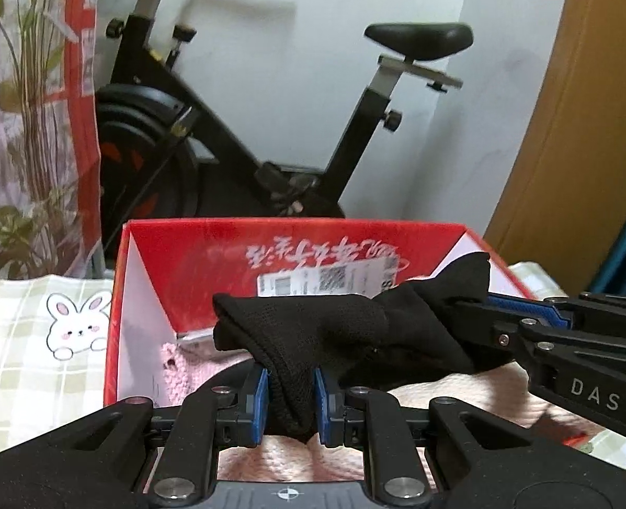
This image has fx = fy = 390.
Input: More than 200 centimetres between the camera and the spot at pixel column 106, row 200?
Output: no
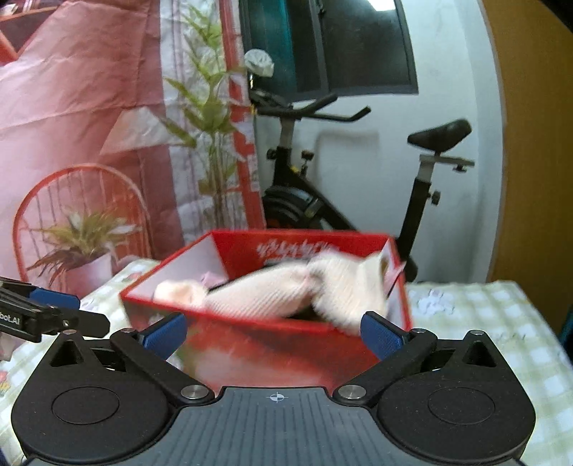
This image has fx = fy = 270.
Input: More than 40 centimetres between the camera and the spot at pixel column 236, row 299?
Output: no
